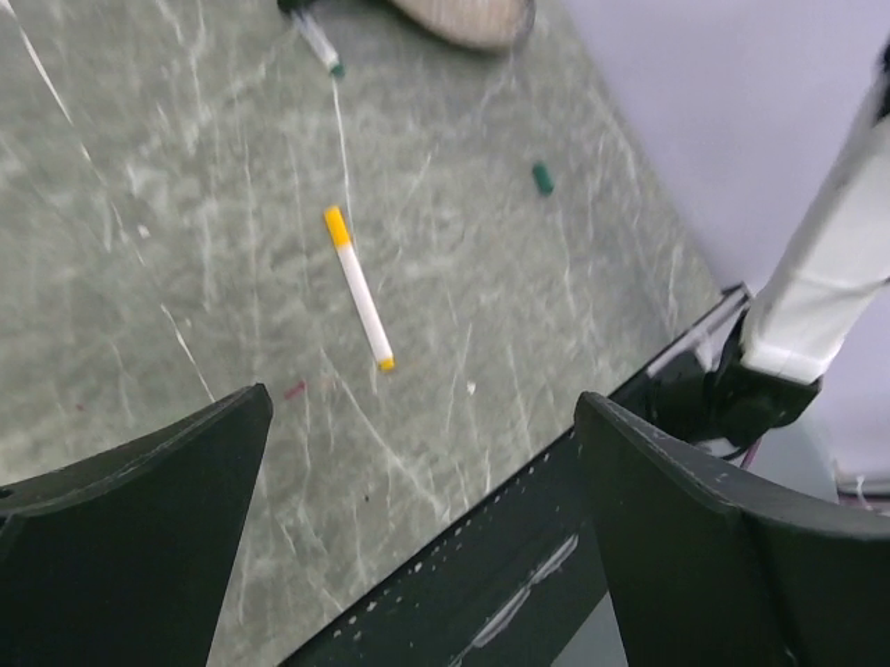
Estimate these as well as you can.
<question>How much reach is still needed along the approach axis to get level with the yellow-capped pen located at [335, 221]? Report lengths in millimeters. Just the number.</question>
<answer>229</answer>
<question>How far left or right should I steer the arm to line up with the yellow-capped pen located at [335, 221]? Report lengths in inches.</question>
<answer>left: 2.9</answer>
